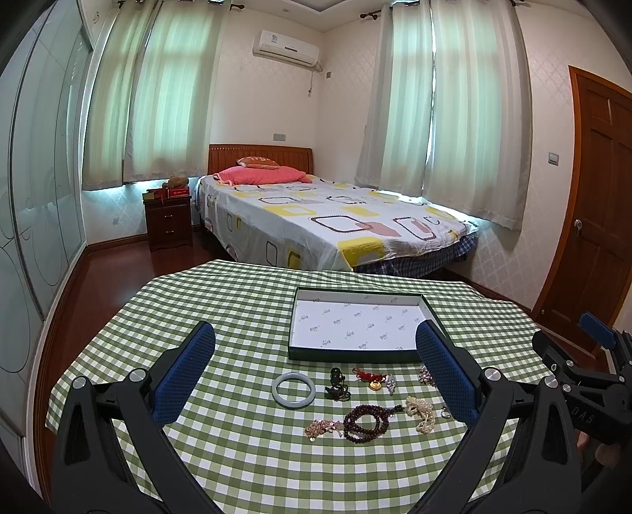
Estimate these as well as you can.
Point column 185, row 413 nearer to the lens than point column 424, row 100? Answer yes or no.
Yes
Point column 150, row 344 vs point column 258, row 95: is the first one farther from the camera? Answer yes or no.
No
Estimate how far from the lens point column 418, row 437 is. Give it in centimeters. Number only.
26
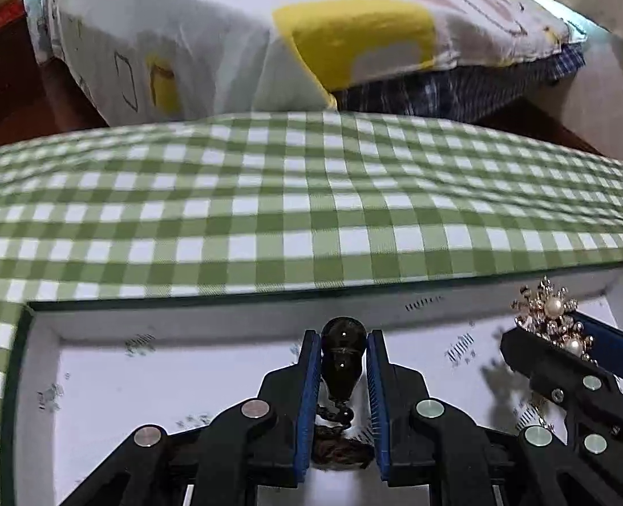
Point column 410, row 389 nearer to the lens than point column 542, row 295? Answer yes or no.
Yes
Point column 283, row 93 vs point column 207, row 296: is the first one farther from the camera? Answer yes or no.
Yes
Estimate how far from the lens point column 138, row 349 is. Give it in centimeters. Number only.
14
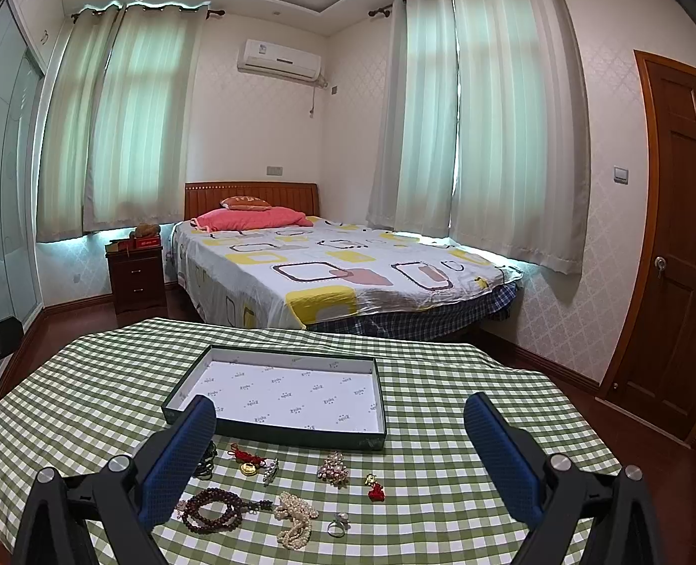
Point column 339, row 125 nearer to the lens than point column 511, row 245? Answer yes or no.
No
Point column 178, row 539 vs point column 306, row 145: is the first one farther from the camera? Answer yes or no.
No
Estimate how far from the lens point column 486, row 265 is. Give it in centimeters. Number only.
157
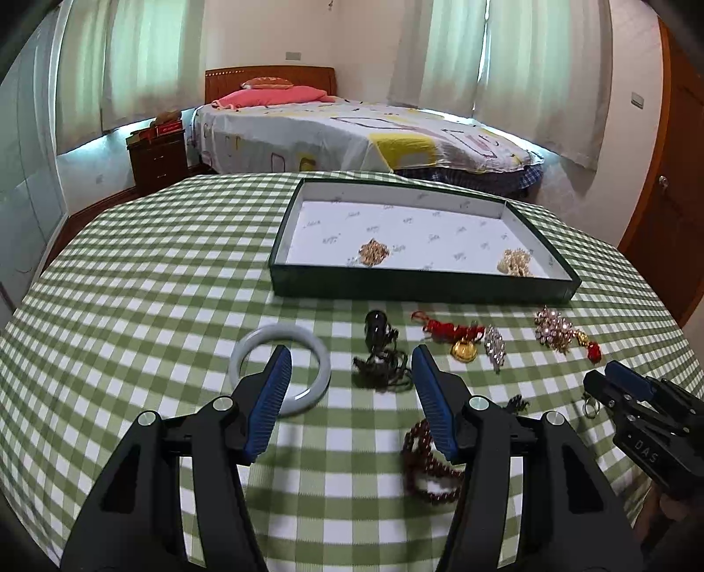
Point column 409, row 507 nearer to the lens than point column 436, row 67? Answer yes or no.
Yes
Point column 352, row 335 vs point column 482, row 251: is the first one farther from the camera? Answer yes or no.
No
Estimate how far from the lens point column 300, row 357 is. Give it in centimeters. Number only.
18
